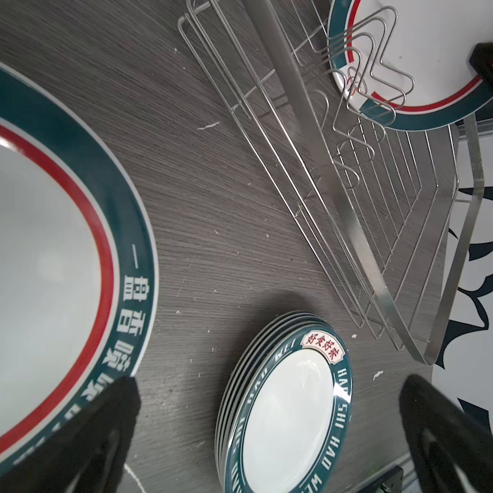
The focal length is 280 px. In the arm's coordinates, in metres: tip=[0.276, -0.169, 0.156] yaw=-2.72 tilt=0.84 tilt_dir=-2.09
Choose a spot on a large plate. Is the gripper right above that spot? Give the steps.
Large plate: at (429, 56)
Where the gripper would land: (156, 325)
Error right in the image ~ 0.260 m
Error up in the image ~ 0.223 m
Image right, in the arm's axes = (cos(yaw), sin(yaw)) = (cos(-2.72), sin(-2.72)) = (-0.912, -0.409)
Image up, in the arm's axes = (-sin(yaw), cos(yaw)) = (0.409, -0.912)
Move = error right * image right + error up * image up = 0.260 * (-0.912, -0.409) + 0.223 * (0.409, -0.912) = (-0.146, -0.310) m
Goal = tip + move = (0.276, -0.169) + (-0.146, -0.310) = (0.130, -0.479) m
Distance to move = sqrt((-0.146)**2 + (-0.310)**2) = 0.343 m
Lined up (within 0.02 m)? 0.343 >= 0.02, so no
